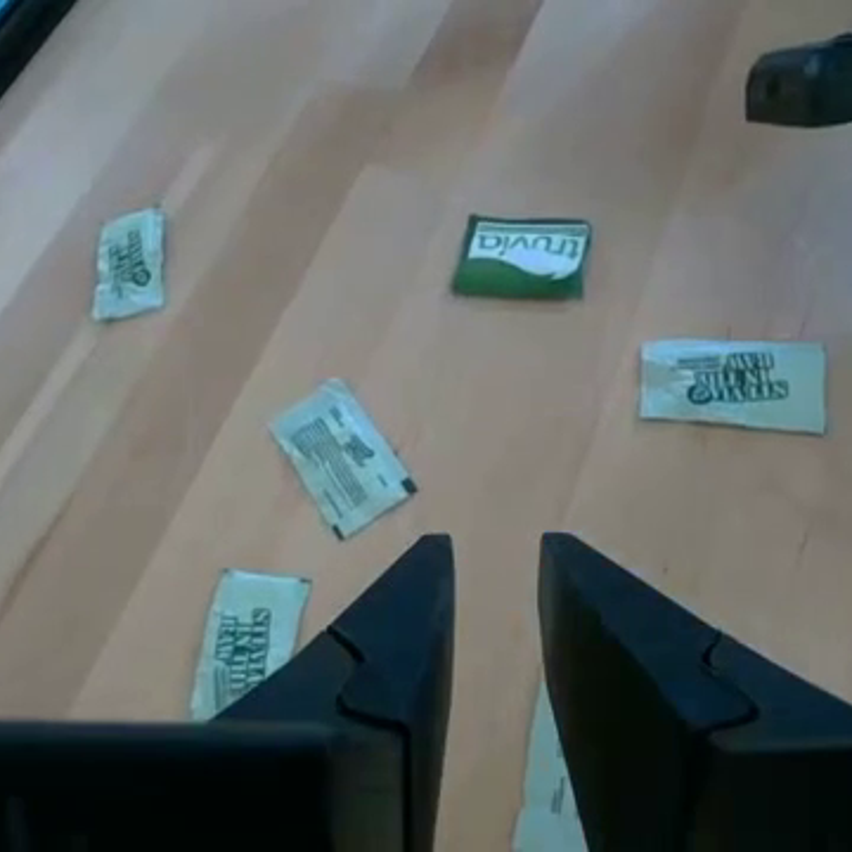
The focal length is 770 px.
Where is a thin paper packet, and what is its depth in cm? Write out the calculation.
Position in the image: (741, 382)
Edge pixels: (643, 382), (825, 389)
Apparent size = √((825 - 643)² + (389 - 382)²) = 182 px
True size ≈ 6.2 cm
Depth = focal length · true size / apparent size = 770 · 6.2 / 182 = 26.2 cm
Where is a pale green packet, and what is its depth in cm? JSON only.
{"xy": [259, 604], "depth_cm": 27.4}
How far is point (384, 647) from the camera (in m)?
0.069
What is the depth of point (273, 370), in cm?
31.9
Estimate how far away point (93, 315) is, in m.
0.352
